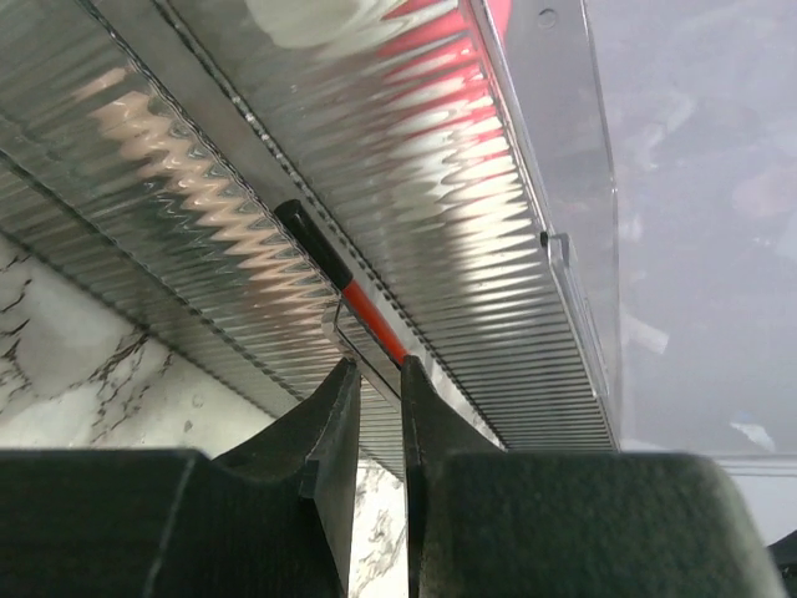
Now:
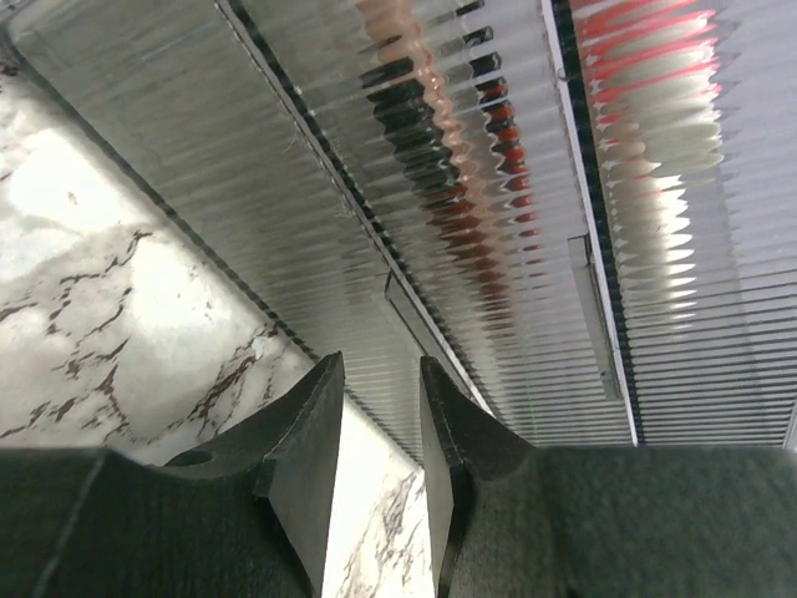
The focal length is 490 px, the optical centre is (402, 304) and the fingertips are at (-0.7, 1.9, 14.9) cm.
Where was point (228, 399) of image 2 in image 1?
[127, 365]
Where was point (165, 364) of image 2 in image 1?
[64, 339]
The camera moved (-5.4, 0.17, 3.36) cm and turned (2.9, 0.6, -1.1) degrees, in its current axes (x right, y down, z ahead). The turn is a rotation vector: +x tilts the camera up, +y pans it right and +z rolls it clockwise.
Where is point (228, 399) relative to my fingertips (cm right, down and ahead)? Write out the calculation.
Match in image 1: (127, 365)
Lens distortion: small
With the camera's turn undone = (127, 365) rotated by (-2.9, -0.6, 1.1) degrees = (117, 385)
Parallax in x = 117 - 228 = -111 px
Pixels from centre = 117 - 402 = -285 px
Depth = (focal length * move right - pixels from centre * move ahead) / parallax = (490 * (-5.4) - (-285) * 3.36) / (-111) = (-2646 - (-957.6)) / (-111) = -1688.4 / (-111) = 15.2 cm
Right of the camera = (x - centre x) * depth / focal length = (228 - 402) * 15.2 / 490 = -5.4 cm
Down from the camera = (y - centre y) * depth / focal length = (399 - 304) * 15.2 / 490 = 2.9 cm
From the fingertips = (right, down, depth) - fingertips = (-5.4, 2.9, 15.2) - (-0.7, 1.9, 14.9) = (-4.7, 1.0, 0.3) cm
Would closing now pinch that exact spot? maybe
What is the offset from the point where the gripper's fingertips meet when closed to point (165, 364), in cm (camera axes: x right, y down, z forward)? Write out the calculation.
Match in image 1: (64, 339)
Lens distortion: small
With the camera's turn undone = (64, 339) rotated by (-2.9, -0.6, 1.1) degrees = (54, 358)
Parallax in x = 54 - 165 = -111 px
Pixels from centre = 54 - 402 = -348 px
Depth = (focal length * move right - pixels from centre * move ahead) / parallax = (490 * (-5.4) - (-348) * 3.36) / (-111) = (-2646 - (-1169.28)) / (-111) = -1476.72 / (-111) = 13.3 cm
Right of the camera = (x - centre x) * depth / focal length = (165 - 402) * 13.3 / 490 = -6.4 cm
Down from the camera = (y - centre y) * depth / focal length = (364 - 304) * 13.3 / 490 = 1.6 cm
From the fingertips = (right, down, depth) - fingertips = (-6.4, 1.6, 13.3) - (-0.7, 1.9, 14.9) = (-5.7, -0.3, -1.6) cm
Would closing now pinch that exact spot? no
